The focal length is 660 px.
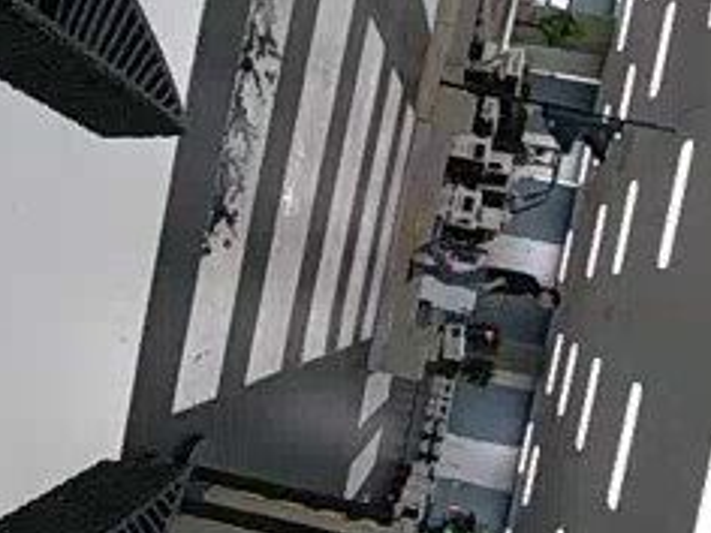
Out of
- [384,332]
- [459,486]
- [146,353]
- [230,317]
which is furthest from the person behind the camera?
[459,486]

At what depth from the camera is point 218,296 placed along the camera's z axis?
9.110 ft

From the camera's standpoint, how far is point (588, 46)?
1355.8 centimetres

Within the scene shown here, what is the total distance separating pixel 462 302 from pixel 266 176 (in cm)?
641.3

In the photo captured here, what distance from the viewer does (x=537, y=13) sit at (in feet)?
44.978

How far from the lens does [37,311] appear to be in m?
0.540

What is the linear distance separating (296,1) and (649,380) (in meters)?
4.643

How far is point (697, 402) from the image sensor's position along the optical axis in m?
4.400

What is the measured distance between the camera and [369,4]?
160.15 inches

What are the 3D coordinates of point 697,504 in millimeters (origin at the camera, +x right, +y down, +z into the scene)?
(2229, 1555, 3992)

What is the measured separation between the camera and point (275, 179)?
3.129m

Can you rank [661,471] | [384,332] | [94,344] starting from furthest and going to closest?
[384,332]
[661,471]
[94,344]

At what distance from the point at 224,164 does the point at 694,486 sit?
3.656 metres

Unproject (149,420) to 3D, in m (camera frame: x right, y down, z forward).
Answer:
(-0.731, 0.553, 2.398)

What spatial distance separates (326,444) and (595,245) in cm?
669.7

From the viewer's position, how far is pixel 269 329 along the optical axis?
11.441 feet

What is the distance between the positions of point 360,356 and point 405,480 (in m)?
6.752

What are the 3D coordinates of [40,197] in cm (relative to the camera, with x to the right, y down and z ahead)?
(-23.7, -5.2, 52.3)

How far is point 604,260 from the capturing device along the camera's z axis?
9257mm

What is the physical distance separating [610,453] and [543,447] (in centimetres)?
479.2

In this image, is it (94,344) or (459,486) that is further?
(459,486)

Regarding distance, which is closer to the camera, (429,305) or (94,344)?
(94,344)

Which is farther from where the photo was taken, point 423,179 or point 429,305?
point 429,305
